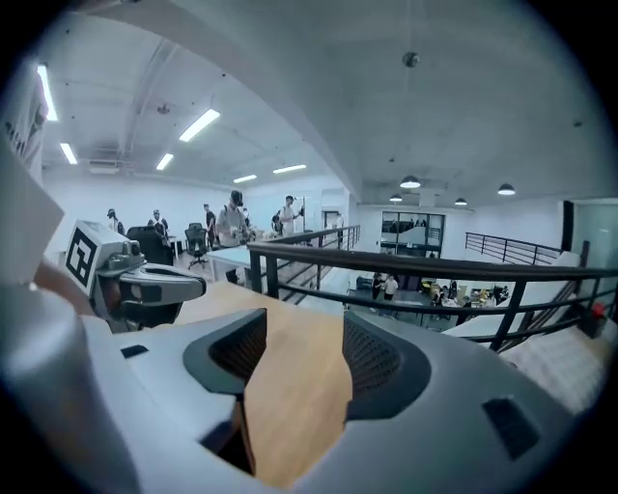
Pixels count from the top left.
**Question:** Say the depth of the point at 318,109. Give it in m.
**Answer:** Maybe 1.360 meters.

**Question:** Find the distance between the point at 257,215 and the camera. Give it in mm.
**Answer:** The depth is 5909 millimeters.

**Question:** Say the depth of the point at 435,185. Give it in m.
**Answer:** The depth is 4.487 meters.

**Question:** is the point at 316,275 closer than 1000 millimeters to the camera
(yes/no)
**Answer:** No.

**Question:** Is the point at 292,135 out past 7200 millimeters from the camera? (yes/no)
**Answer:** No.

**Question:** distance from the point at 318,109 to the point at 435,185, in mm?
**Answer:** About 6018 millimeters, straight-line.

